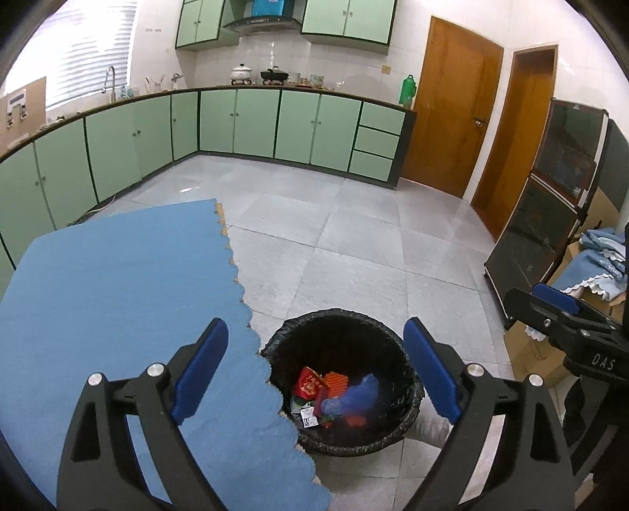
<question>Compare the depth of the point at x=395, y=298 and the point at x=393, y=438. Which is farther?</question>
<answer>the point at x=395, y=298</answer>
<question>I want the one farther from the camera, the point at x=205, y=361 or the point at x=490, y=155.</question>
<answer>the point at x=490, y=155</answer>
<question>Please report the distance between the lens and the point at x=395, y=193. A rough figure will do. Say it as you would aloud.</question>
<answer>two hundred nine centimetres</answer>
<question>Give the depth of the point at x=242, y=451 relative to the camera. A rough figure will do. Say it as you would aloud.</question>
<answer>fifteen centimetres</answer>
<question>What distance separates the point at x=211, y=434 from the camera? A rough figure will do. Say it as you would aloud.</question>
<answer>sixteen centimetres</answer>
